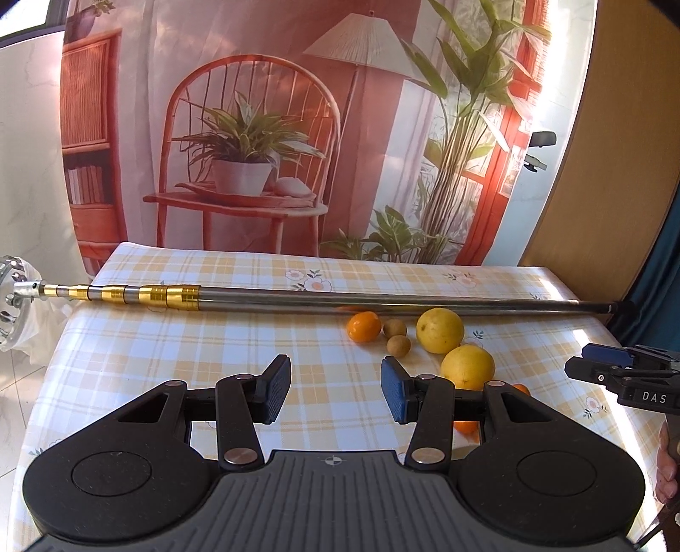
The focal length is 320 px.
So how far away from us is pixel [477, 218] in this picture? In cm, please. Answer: The depth is 80.4 centimeters.
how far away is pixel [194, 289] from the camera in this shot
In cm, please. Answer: Pixel [194, 289] sits about 34.9 centimeters away.
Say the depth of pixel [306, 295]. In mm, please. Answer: 382 millimeters from the camera.
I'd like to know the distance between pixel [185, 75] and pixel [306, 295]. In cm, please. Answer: ~56.5 centimeters
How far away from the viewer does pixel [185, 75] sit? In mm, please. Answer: 519 millimeters or so.
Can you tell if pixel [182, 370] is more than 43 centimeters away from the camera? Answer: No
